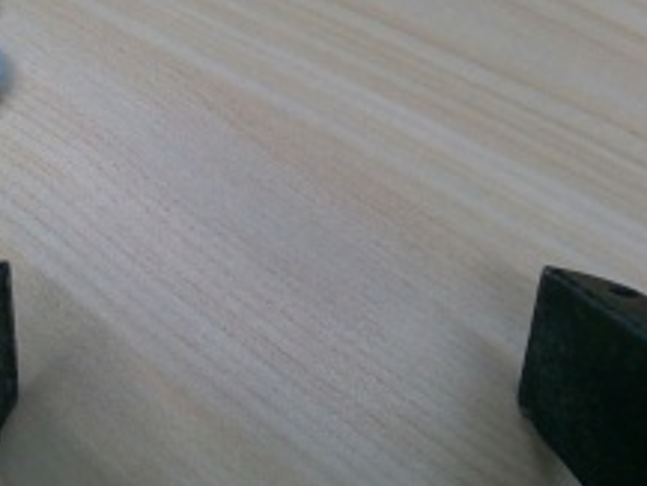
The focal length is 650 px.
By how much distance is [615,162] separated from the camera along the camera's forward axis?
0.138 metres

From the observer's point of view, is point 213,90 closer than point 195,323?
No

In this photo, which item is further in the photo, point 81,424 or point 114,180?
point 114,180

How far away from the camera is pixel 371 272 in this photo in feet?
0.387

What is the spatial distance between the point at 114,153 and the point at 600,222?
9.2 centimetres

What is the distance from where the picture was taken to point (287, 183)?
12.4 cm

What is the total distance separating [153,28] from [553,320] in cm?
10.1

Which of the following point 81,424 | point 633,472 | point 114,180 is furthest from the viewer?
point 114,180

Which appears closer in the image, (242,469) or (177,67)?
(242,469)

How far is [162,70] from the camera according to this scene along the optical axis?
134mm

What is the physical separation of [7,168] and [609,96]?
0.405 feet

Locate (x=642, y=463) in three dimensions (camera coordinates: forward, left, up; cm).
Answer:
(7.3, -3.2, -2.3)

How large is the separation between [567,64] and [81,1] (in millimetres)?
107

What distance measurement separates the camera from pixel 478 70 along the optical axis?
14.6cm

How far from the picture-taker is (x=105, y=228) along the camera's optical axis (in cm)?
11.4

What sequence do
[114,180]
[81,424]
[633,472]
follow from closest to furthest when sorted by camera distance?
[633,472]
[81,424]
[114,180]

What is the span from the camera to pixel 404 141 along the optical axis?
0.437 ft

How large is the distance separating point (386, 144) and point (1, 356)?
8.3 cm

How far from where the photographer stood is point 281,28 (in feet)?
0.473

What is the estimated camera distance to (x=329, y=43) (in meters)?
0.144

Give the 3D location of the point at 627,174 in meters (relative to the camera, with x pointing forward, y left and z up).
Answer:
(0.137, -0.057, 0.013)

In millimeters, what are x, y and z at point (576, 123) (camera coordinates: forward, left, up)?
(142, -50, 24)

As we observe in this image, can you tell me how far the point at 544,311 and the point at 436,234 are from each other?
0.126 ft
